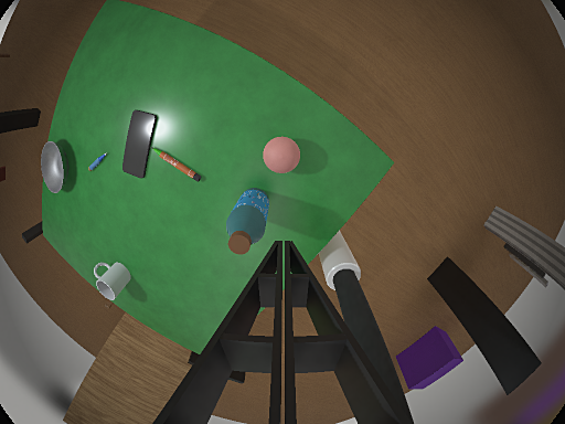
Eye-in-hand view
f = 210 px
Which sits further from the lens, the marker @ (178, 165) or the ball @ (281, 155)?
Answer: the marker
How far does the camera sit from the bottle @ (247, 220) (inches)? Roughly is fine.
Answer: 12 inches
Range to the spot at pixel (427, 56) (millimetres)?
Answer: 779 millimetres
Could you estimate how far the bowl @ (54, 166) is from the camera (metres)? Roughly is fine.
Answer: 0.38 metres
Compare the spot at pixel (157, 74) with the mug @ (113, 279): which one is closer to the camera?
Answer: the spot at pixel (157, 74)
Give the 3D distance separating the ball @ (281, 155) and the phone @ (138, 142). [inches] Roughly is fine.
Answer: 13 inches
